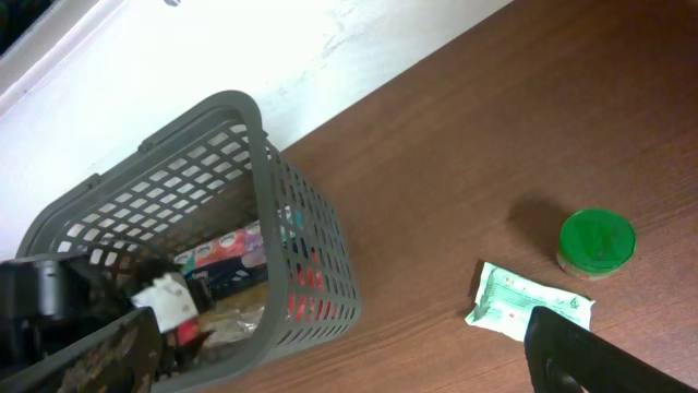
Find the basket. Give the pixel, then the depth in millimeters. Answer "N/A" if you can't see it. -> <262, 197>, 325 mm
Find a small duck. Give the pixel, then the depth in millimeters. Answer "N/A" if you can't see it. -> N/A
